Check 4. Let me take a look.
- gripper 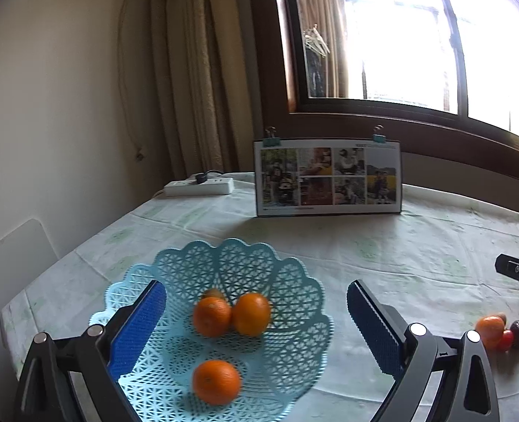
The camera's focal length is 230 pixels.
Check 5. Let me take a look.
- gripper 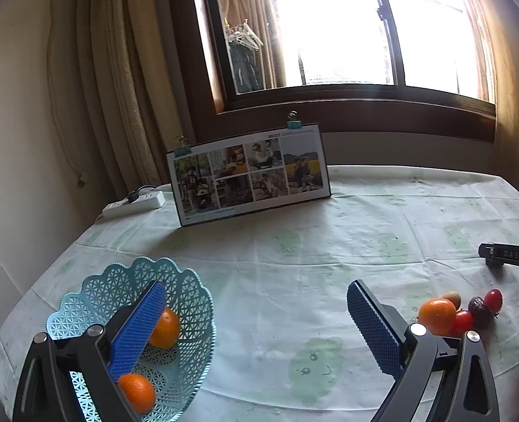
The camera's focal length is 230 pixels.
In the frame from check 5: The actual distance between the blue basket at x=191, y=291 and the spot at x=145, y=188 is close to 49 centimeters.
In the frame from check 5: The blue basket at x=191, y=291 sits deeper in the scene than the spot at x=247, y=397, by 7 centimeters.
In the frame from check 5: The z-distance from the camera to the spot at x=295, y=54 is 82 centimeters.
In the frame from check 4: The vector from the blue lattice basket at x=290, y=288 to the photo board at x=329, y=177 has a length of 26 centimeters.
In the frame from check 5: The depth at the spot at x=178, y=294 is 22 centimeters.
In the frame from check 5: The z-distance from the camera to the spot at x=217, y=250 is 34 centimeters.
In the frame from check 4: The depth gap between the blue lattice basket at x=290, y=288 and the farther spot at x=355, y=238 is 12 centimeters.
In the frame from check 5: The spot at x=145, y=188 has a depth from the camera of 60 centimeters.
